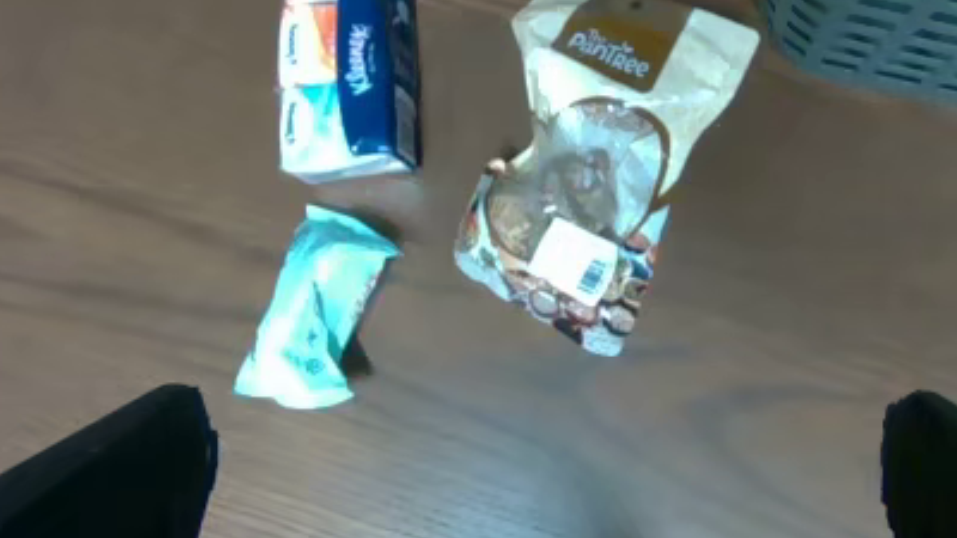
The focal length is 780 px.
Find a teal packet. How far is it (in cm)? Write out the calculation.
Position in the image: (338, 252)
Edges: (287, 405), (349, 219)
Span in pixels = √((349 - 287)² + (405 - 219)²) = 196 px
Real span ≈ 11.5 cm
Depth = focal length × real span / span in pixels = 780 × 11.5 / 196 = 45.8 cm
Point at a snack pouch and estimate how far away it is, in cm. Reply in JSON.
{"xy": [637, 60], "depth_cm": 47.1}
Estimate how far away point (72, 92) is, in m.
0.560
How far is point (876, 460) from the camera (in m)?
0.444
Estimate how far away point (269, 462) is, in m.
0.477
